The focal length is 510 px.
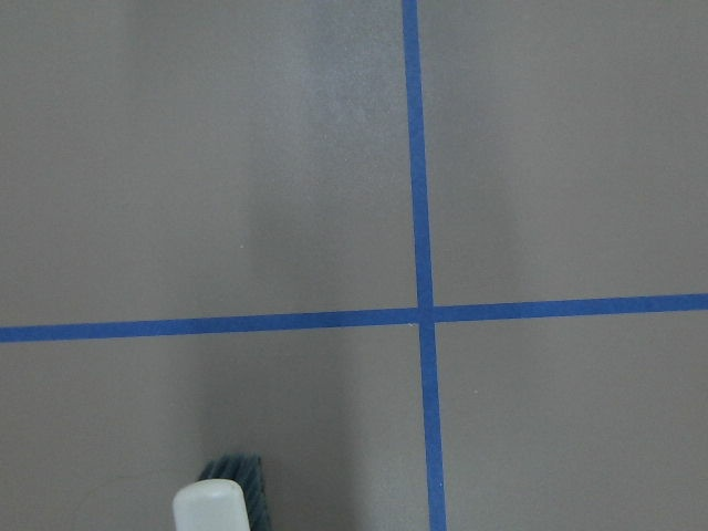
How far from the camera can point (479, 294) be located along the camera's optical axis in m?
0.317

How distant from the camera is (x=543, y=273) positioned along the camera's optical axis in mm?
317

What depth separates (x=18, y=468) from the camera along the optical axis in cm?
32.2

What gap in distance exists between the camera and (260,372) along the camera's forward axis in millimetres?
320

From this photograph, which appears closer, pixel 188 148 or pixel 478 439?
pixel 478 439

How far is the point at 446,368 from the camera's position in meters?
0.314

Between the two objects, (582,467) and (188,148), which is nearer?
(582,467)

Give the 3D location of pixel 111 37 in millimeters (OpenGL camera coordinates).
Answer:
(-162, 151, -338)

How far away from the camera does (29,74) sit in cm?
33.9

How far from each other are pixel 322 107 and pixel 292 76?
0.028 meters

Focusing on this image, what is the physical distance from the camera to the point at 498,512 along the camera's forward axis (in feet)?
1.000

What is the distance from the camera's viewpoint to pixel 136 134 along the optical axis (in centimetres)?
33.5

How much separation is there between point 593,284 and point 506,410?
0.094 m

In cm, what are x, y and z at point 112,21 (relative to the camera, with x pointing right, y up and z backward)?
(-16.1, 16.1, -33.9)

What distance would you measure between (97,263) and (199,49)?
0.155 metres

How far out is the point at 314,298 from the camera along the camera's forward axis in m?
0.322

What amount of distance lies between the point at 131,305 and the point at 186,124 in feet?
0.403

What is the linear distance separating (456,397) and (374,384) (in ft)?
0.166

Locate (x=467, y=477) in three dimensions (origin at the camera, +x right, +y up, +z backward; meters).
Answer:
(0.067, -0.128, -0.308)

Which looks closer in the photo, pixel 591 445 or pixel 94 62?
pixel 591 445

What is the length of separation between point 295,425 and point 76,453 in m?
0.140
